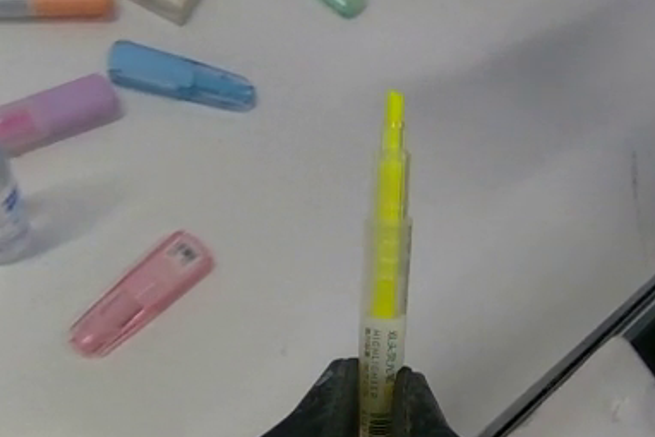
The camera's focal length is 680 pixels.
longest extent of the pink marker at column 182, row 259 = 9cm.
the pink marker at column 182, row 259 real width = 3cm.
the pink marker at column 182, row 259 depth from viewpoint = 37cm.
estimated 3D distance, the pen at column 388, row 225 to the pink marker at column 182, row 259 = 26cm.
